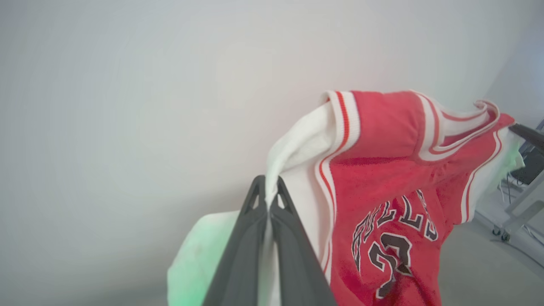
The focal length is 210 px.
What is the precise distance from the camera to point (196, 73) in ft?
0.673

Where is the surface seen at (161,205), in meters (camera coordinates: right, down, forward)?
(-0.138, 0.053, 0.260)

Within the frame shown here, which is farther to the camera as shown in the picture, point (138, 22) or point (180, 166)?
point (180, 166)

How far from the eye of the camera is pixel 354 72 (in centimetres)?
27.8

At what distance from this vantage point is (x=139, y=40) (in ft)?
0.573

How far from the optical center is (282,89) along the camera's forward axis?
24.9 cm

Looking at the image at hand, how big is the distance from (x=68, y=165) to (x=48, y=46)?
107mm

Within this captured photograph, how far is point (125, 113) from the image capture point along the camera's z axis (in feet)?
0.643

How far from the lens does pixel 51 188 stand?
0.657ft

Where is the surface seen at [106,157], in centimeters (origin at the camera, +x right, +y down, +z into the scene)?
(-16.8, -0.6, 20.8)

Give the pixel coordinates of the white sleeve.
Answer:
(298,149)

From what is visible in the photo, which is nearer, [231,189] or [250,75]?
[250,75]

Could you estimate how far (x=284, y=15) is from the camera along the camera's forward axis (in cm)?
21.1

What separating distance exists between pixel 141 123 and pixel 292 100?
0.171 metres

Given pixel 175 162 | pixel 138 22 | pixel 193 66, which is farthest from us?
pixel 175 162

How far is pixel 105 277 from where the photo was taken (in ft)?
0.922

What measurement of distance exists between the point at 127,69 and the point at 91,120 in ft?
0.192

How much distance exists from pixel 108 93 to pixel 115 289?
11.40 inches
